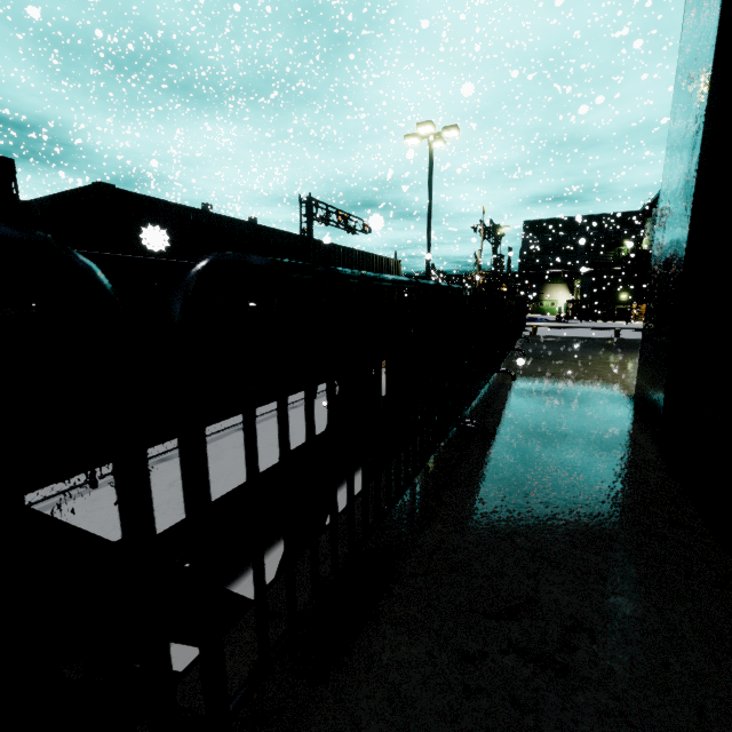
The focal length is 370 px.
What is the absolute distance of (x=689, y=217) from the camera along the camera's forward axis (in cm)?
237

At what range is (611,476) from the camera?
6.21 feet

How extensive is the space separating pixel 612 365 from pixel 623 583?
4726mm

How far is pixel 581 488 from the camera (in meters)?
1.77

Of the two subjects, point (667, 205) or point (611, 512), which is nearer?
point (611, 512)

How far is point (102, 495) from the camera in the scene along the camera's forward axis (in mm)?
4742

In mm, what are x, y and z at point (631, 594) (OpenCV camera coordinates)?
(826, 709, 1137)

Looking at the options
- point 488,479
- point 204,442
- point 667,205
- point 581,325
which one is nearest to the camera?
point 204,442

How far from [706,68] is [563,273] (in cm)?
6284

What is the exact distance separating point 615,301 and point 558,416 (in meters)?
48.9

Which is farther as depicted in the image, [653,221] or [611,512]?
[653,221]

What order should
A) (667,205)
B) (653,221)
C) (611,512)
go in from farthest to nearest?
1. (653,221)
2. (667,205)
3. (611,512)

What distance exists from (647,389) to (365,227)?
28.7 meters

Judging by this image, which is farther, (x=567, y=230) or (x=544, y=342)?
(x=567, y=230)

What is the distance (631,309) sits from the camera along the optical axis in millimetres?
40781

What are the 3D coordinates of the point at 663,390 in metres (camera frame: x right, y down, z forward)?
(2.10, 0.17, 2.58)

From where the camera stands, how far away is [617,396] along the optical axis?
3457 mm

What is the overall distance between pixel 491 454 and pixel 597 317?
1831 inches

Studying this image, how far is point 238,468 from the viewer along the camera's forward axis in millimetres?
5527

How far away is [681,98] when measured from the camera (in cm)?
273

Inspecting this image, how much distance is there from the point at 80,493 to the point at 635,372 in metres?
7.30

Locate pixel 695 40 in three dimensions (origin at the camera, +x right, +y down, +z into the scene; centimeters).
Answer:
(227, -224, 252)

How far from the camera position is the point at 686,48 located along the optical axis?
8.86 ft
